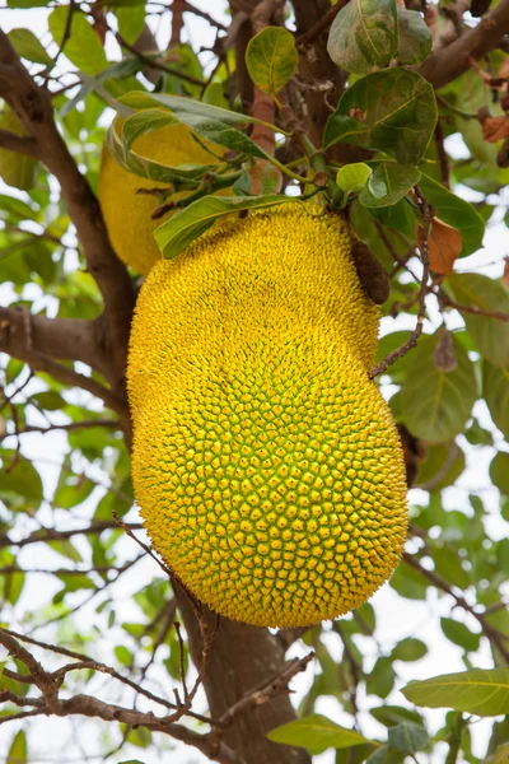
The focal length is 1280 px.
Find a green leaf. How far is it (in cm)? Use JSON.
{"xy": [197, 126], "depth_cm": 129.8}
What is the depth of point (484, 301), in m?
1.763
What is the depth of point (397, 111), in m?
1.315
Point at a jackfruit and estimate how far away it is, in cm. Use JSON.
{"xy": [265, 422], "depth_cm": 115.1}
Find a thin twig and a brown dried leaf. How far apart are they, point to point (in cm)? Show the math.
Thin twig: pixel (423, 290), depth ~ 126.3 cm
Brown dried leaf: pixel (442, 246), depth ~ 139.0 cm
Offset in the image plane ~ 6.8 cm
Depth offset = 139.0 - 126.3 = 12.7 cm
Total distance = sqrt(offset in the image plane**2 + depth offset**2) = sqrt(6.8**2 + 12.7**2) = 14.4 cm
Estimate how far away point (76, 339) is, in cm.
183.6
